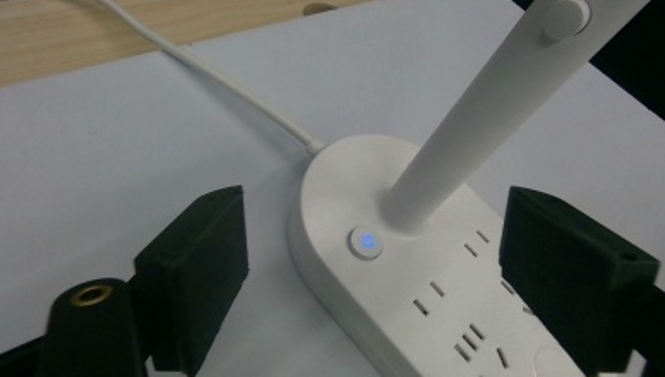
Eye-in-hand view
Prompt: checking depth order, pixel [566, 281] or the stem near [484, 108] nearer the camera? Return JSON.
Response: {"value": "pixel [566, 281]"}

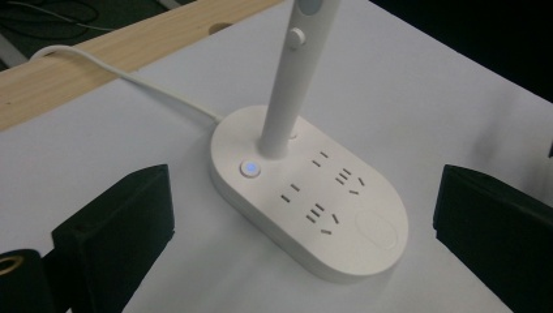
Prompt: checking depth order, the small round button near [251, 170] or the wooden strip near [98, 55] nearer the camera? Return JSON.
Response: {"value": "small round button"}

